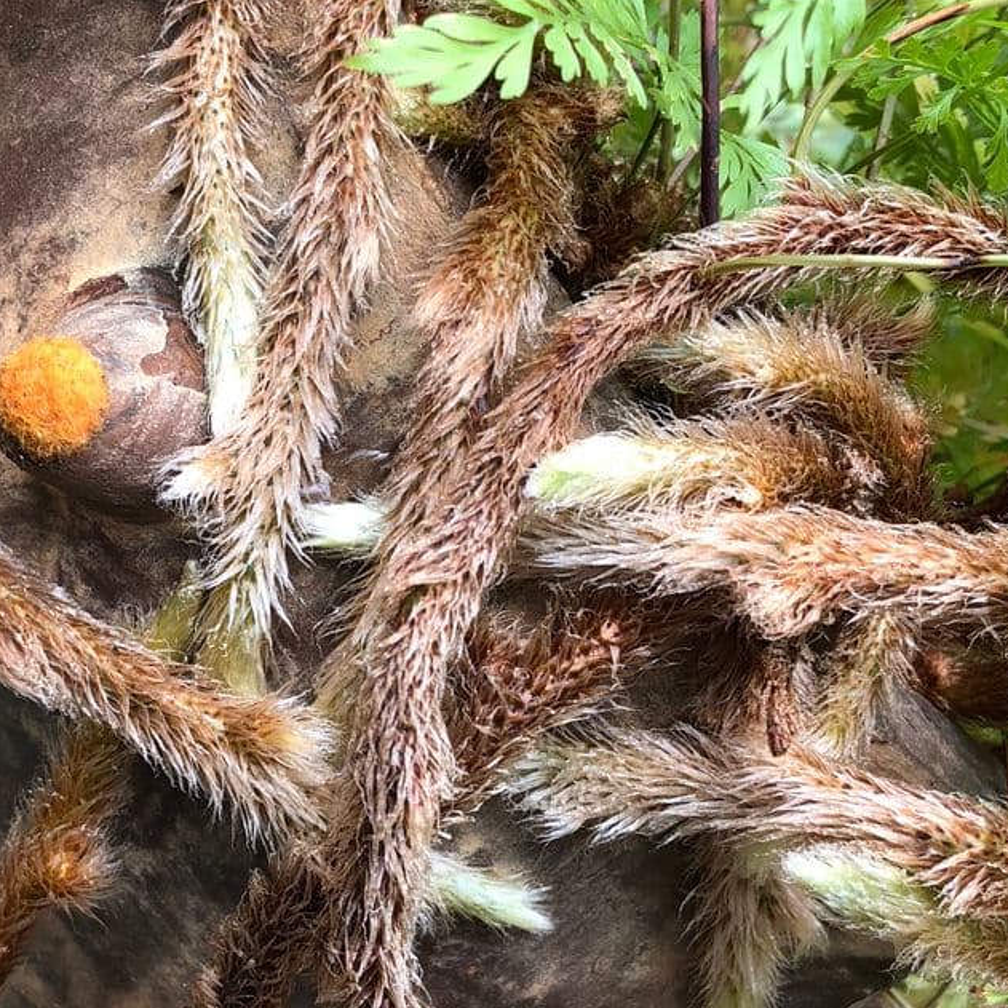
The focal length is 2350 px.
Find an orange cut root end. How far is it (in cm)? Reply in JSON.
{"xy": [48, 395], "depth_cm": 27.5}
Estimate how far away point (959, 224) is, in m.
0.285
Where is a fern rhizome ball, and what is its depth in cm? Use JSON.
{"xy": [299, 555], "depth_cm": 29.1}
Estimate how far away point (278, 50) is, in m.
0.293
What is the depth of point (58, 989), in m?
0.317
